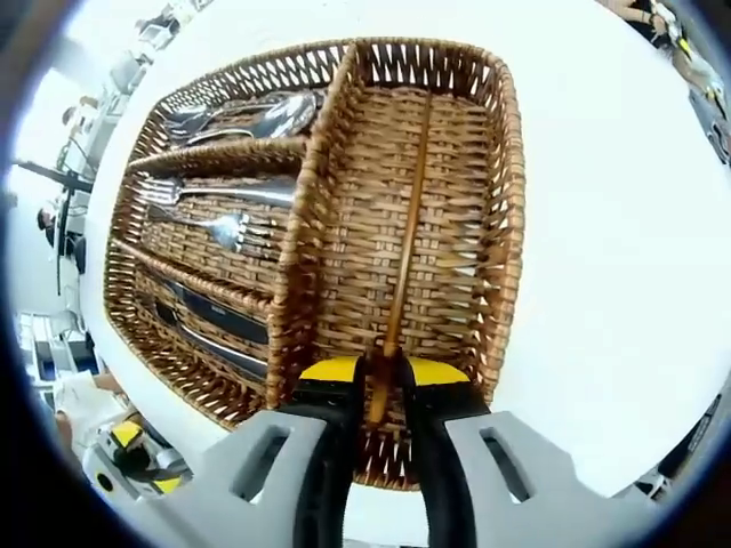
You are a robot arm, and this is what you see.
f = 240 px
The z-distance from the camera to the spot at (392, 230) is 0.135 m.
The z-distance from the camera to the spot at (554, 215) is 0.133 m.
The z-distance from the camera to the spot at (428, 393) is 0.076 m.
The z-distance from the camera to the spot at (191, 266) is 0.151 m.
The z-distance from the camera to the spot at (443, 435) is 0.053 m.
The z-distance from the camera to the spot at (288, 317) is 0.102 m.
